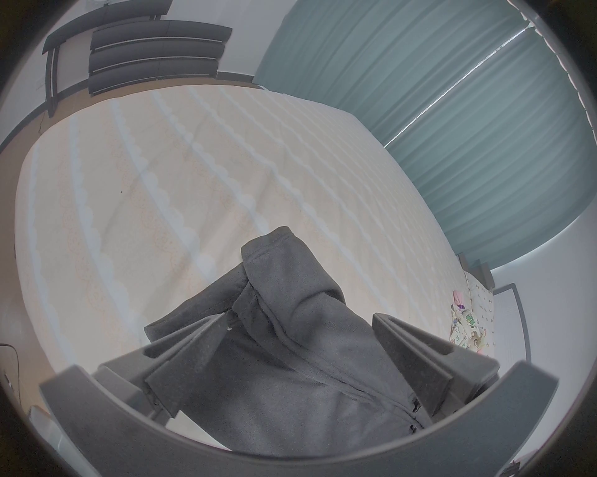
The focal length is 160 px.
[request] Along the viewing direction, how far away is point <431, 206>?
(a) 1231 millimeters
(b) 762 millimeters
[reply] (a)
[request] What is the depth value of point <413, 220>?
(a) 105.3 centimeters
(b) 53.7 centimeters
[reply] (b)
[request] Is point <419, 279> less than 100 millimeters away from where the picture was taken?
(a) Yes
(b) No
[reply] (b)
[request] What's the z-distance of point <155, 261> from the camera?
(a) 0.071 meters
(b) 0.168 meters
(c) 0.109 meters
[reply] (c)
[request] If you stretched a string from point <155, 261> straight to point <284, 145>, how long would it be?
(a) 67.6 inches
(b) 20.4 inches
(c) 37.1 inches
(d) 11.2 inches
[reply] (d)
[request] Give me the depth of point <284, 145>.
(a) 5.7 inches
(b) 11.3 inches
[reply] (b)
